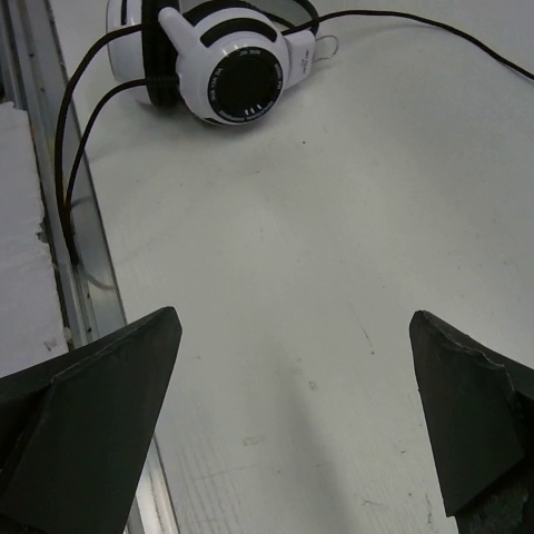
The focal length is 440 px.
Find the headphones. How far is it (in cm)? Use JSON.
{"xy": [234, 63], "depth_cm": 33.2}
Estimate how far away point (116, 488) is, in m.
0.104
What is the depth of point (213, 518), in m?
0.256
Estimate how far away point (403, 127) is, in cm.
40.5
